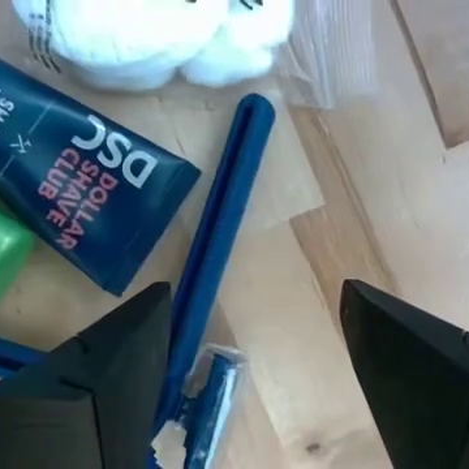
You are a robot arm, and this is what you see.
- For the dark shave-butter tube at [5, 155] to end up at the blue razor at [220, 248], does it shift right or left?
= right
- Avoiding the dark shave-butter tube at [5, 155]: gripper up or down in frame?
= down
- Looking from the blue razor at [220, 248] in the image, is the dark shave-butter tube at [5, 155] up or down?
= up
